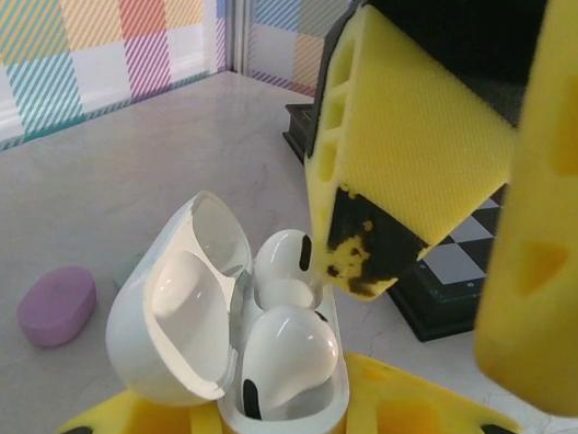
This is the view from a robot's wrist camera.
If the white charging case at [184, 315] were pushed directly away from the centre of the photo, which way would it move in the image, left or right? Format: JSON
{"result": "left"}
Would the right arm have the shorter reach to the white charging case at [184, 315], if arms stood at the photo's left and right edges? Format: JSON
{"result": "no"}
